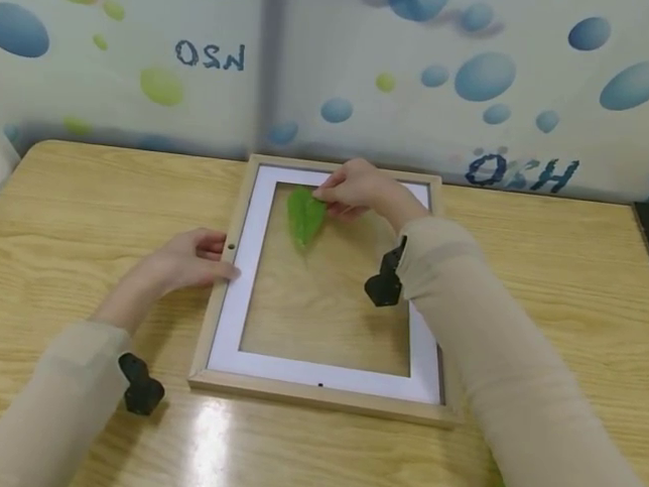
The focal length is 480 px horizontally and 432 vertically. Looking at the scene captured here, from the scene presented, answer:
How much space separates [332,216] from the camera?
22.22 inches

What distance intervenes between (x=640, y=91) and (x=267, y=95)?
0.392 meters

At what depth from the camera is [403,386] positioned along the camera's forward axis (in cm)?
44.6

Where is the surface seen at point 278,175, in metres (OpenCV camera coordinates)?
(-0.057, -0.094, 0.591)

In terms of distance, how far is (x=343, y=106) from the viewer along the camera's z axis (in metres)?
0.581

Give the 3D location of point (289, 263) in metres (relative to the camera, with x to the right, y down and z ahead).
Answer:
(-0.040, 0.025, 0.536)

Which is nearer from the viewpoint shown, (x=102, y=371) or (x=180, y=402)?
(x=102, y=371)

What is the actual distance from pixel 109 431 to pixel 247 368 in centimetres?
13.1

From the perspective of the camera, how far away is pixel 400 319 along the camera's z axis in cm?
51.0

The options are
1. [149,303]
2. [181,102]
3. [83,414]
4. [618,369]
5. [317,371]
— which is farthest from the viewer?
[181,102]

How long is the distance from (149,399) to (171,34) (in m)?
0.406

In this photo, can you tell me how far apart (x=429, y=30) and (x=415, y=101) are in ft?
0.296

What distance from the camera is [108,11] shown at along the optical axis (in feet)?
1.544

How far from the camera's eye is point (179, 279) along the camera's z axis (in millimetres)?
425

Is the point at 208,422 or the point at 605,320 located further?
the point at 605,320

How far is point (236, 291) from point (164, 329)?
0.276 feet

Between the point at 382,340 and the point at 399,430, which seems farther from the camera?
the point at 382,340

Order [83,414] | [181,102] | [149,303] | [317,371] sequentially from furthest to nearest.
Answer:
[181,102] > [317,371] > [149,303] > [83,414]

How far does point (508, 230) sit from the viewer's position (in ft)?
2.028

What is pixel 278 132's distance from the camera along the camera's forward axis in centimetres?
59.9

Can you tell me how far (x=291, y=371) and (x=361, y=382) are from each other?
0.064 m

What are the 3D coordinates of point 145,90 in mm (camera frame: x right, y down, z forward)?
(-216, -207, 555)

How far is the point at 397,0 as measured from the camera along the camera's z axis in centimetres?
48.0
